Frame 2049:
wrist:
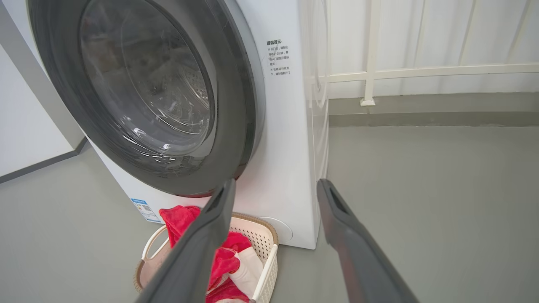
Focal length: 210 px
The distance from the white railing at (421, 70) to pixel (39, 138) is 213.4 centimetres.
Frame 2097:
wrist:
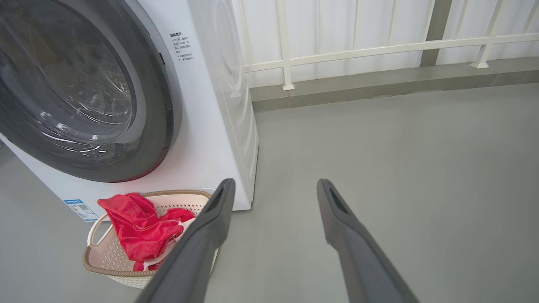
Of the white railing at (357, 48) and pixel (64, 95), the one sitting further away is the white railing at (357, 48).
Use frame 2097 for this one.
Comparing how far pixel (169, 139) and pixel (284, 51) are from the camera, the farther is pixel (284, 51).
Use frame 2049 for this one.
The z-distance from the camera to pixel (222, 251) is 42.3 centimetres.
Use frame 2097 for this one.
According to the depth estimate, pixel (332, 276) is 44.2 centimetres from the camera.
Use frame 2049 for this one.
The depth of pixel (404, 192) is 62.5 centimetres.
